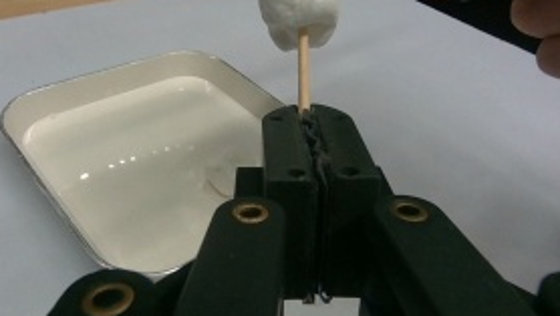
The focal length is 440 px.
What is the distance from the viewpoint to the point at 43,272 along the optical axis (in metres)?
0.190

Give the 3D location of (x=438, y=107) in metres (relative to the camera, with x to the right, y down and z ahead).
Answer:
(0.129, -0.042, 0.360)

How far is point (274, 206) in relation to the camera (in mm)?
76

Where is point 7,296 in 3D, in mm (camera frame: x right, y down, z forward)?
(-113, 58, 180)

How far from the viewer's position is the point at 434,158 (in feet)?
1.011

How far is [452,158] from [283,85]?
0.134 m

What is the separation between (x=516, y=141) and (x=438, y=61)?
0.386 feet

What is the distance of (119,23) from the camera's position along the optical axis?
0.364 meters

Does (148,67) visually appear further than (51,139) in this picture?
Yes

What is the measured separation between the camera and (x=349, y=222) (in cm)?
8.1

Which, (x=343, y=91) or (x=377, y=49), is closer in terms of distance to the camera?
(x=343, y=91)

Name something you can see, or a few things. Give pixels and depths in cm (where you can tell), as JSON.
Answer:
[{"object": "shallow white tray", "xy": [37, 103], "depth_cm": 25.0}, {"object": "thin wooden skewer", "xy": [303, 77]}]

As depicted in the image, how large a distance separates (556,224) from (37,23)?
40.2 cm

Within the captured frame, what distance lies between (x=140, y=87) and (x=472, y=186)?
0.764ft

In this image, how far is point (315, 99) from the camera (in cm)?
33.6

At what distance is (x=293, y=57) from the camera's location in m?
0.374

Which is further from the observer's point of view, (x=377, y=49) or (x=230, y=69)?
(x=377, y=49)

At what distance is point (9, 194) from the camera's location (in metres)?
0.216
